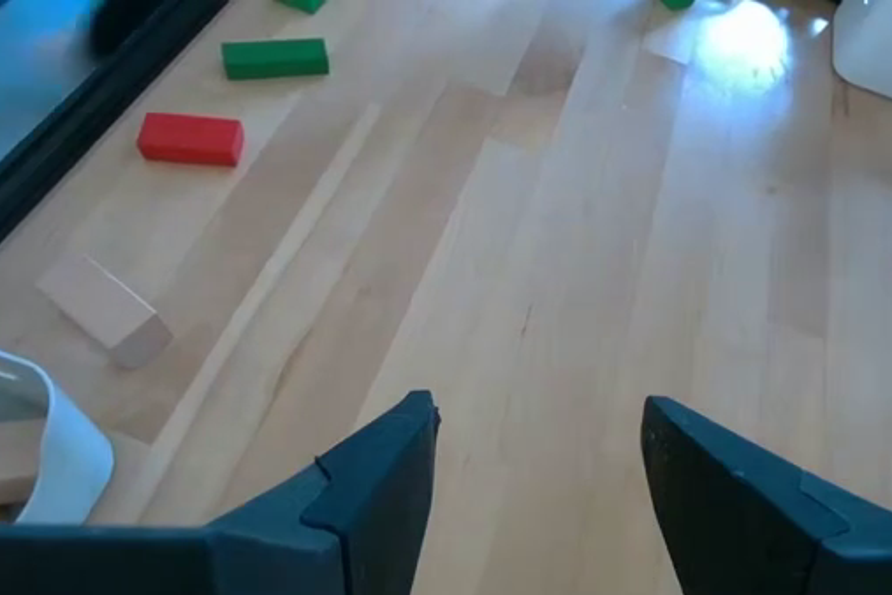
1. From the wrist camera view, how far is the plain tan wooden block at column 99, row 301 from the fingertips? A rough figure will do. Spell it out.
Twenty-nine centimetres
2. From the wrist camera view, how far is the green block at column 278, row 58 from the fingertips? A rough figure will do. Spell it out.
Forty-two centimetres
